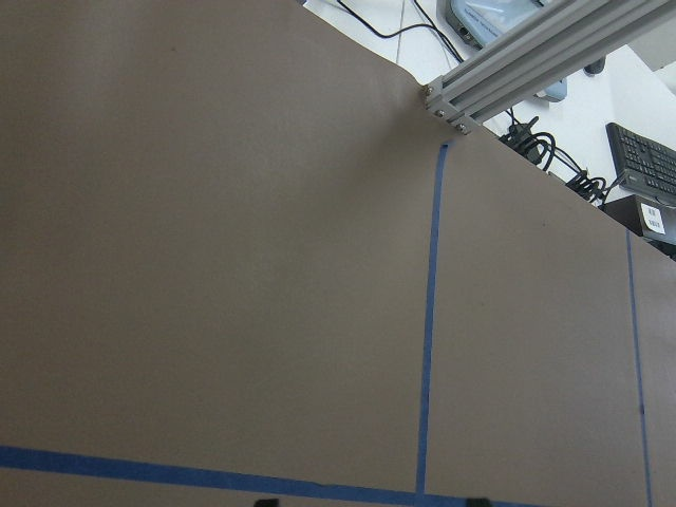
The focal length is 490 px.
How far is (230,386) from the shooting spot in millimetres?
326

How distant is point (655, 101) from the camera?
1252mm

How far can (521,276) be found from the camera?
0.550m

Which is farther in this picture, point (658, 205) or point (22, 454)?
point (658, 205)

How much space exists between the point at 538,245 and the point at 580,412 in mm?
195

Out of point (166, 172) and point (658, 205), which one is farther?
point (658, 205)

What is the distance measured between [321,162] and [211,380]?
0.661 feet

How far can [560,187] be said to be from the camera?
0.651 meters

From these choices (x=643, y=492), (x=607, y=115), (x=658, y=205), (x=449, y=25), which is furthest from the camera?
(x=607, y=115)

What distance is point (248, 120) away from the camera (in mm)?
385

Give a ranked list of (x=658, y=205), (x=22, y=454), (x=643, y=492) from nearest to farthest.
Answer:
(x=22, y=454), (x=643, y=492), (x=658, y=205)

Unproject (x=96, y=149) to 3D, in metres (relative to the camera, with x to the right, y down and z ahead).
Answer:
(-0.154, -0.068, 0.312)

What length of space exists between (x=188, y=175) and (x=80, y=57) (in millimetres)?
100

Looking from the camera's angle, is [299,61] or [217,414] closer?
[217,414]

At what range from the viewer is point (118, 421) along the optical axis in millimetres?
283

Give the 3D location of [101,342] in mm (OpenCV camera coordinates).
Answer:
(-138, 51, 287)

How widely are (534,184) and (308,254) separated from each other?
0.363 m

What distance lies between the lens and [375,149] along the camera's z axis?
461 millimetres

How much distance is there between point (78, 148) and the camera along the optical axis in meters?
0.306

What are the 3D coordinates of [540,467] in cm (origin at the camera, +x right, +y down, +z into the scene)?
(20.0, 20.9, 48.6)

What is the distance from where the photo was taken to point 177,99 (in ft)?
1.162

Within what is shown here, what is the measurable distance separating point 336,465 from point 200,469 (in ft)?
0.333

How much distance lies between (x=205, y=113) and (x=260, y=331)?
0.166 meters
